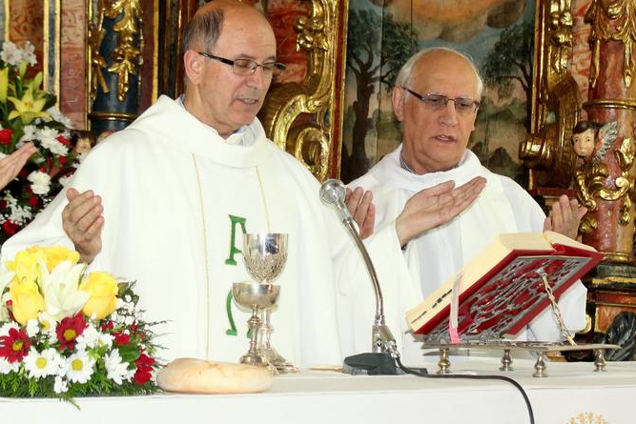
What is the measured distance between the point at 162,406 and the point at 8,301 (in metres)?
0.43

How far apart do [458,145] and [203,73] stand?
4.90ft

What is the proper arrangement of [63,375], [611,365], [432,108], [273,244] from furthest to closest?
[432,108] → [611,365] → [273,244] → [63,375]

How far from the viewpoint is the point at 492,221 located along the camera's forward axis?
22.5 ft

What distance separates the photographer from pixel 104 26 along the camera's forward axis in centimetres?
1033

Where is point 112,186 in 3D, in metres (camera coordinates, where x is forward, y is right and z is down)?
(5.36, -0.65, -0.08)

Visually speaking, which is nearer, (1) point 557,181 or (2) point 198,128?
(2) point 198,128

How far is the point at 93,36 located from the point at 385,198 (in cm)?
418

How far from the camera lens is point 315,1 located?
10192mm

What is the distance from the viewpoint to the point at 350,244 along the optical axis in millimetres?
5700

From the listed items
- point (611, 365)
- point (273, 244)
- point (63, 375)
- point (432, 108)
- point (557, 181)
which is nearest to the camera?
point (63, 375)

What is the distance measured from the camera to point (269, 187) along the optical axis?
5646 millimetres

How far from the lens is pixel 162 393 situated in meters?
3.87

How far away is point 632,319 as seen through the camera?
9.03 metres

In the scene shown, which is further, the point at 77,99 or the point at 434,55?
the point at 77,99

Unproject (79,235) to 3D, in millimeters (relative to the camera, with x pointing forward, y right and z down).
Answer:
(4609, -648, 65)

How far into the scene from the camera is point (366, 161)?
34.4 feet

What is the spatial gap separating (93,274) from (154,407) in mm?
369

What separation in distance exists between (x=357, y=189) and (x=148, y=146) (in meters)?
0.72

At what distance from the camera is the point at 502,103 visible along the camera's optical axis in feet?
32.7

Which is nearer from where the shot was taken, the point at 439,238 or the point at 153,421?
the point at 153,421

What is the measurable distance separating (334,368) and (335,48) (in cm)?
550

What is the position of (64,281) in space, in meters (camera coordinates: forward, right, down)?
(3.78, -0.56, 0.15)
